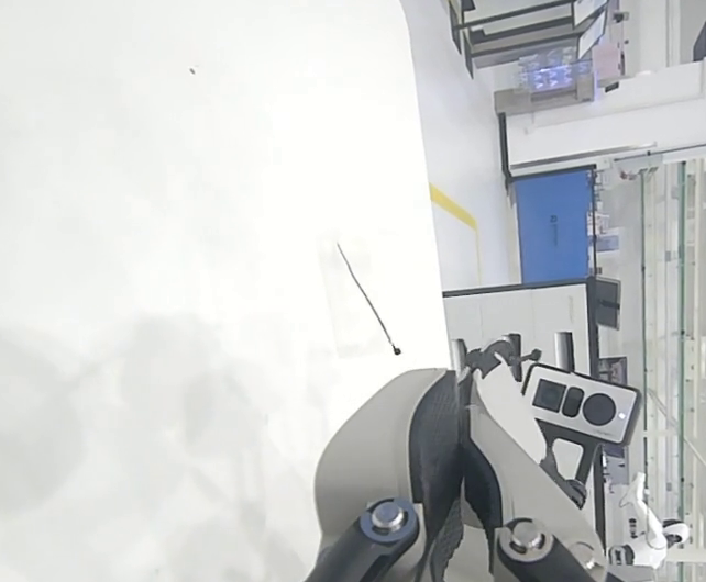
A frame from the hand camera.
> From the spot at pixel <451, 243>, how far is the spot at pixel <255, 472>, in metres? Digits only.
2.577
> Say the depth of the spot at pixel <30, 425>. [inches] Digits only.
7.4
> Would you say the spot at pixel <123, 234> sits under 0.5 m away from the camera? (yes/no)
yes
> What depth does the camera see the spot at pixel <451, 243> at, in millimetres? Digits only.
2760
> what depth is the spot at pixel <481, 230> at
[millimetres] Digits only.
3375
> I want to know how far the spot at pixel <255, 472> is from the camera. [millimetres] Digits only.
280
